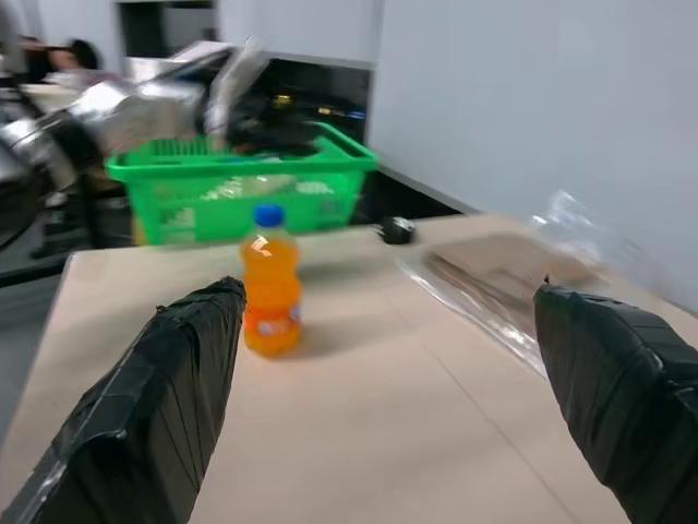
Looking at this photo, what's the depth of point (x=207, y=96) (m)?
Approx. 0.419 m.

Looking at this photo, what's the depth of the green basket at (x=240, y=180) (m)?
Approx. 0.623 m.

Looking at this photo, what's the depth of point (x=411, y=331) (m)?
Approx. 0.472 m.

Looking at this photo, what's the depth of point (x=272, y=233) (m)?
Approx. 0.384 m.

